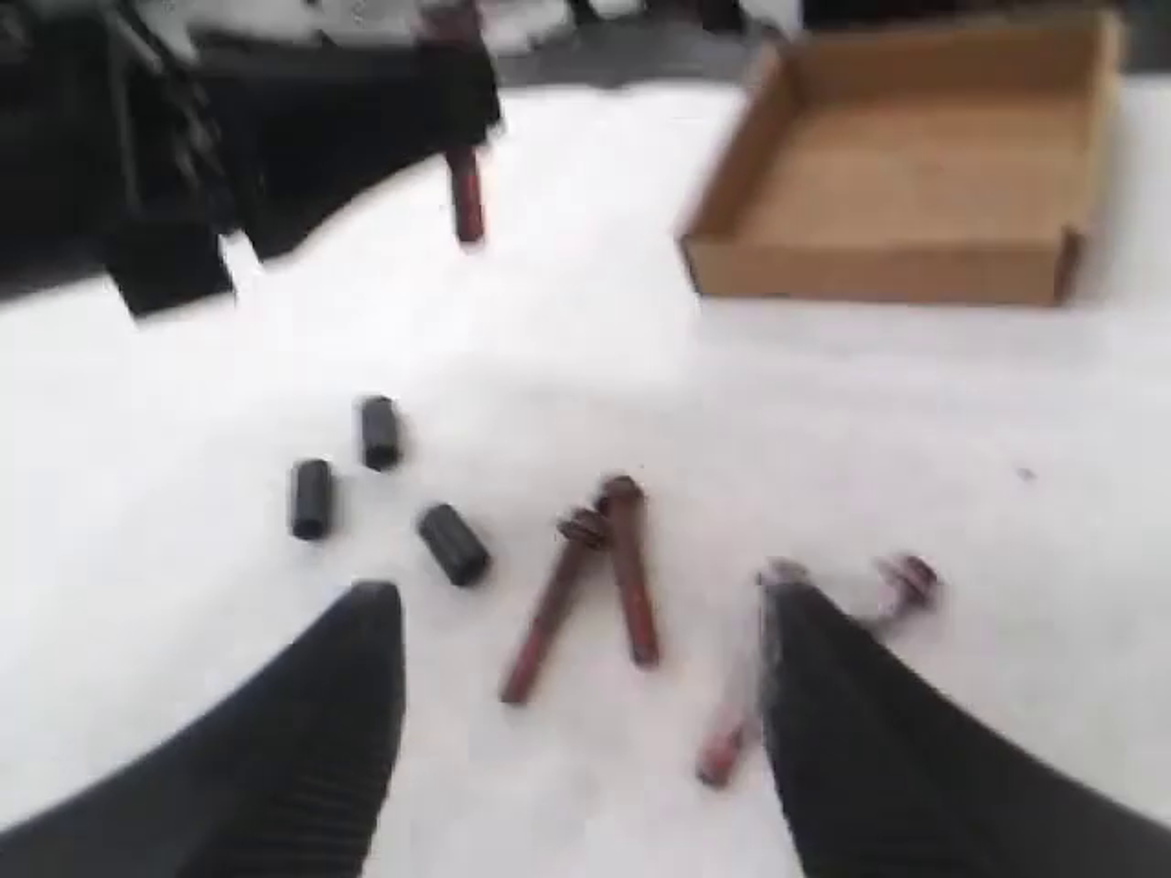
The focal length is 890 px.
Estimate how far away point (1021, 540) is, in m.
0.289
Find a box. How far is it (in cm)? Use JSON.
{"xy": [917, 163], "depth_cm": 42.6}
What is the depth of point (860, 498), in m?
0.316
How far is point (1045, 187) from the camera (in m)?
0.390
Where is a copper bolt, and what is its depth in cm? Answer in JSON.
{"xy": [582, 531], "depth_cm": 33.3}
